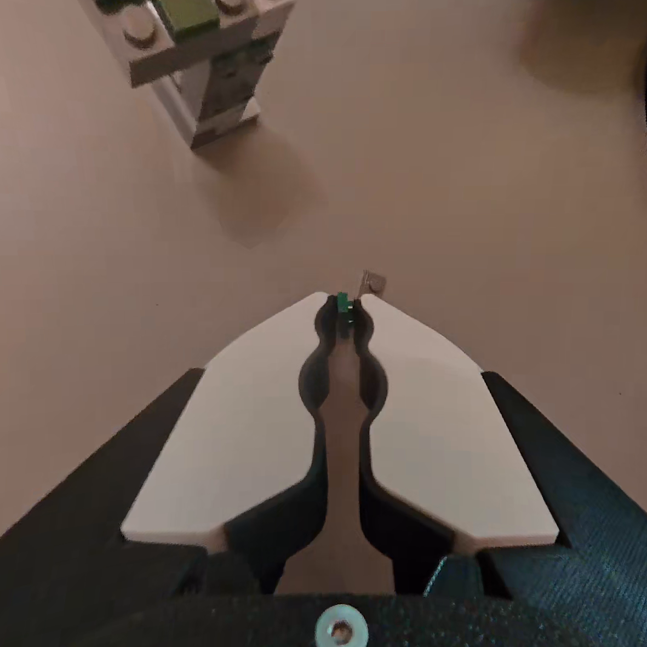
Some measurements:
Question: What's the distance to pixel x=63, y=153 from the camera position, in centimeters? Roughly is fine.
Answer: 13

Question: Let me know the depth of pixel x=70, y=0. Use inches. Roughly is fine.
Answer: 5

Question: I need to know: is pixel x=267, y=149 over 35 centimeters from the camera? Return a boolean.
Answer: False

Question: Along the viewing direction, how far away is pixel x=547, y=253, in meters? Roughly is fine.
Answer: 0.19

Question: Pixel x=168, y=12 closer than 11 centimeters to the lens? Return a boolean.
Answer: True

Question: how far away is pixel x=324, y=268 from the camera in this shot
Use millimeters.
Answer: 156

